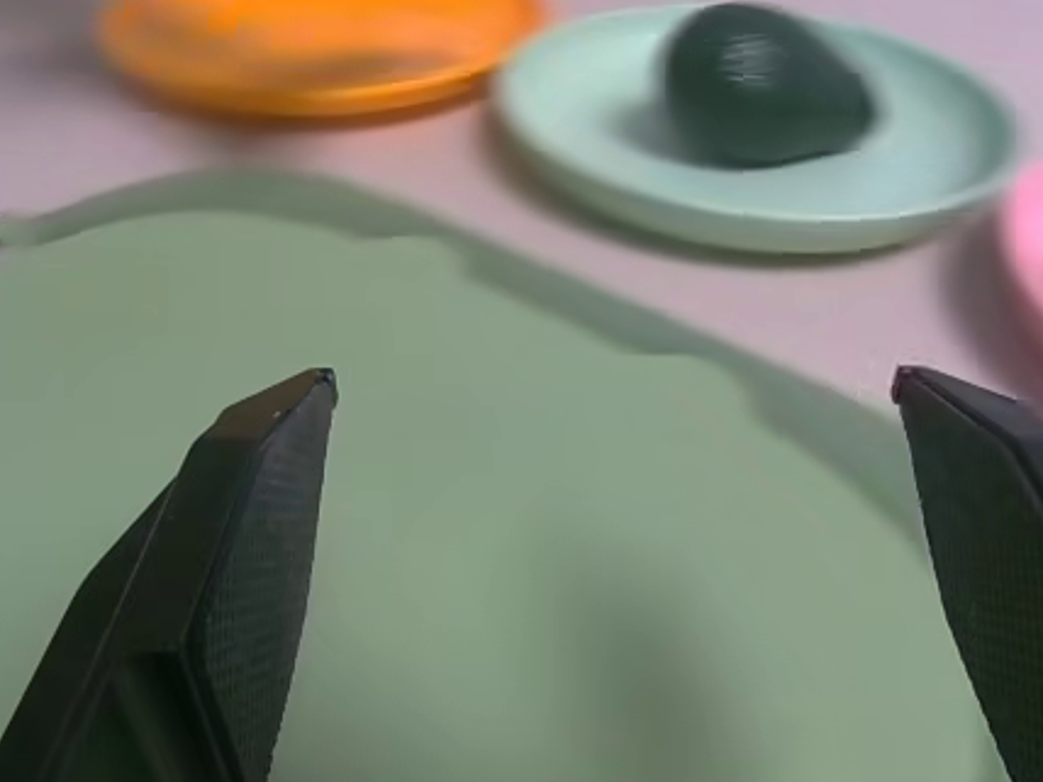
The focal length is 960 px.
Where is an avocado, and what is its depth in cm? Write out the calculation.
Location: (756, 88)
Edge pixels: (664, 85), (863, 85)
Apparent size = 863 - 664 = 199 px
True size ≈ 6.9 cm
Depth = focal length · true size / apparent size = 960 · 6.9 / 199 = 33.3 cm
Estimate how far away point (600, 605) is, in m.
0.200
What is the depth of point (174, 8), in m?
0.423
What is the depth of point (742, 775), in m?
0.172
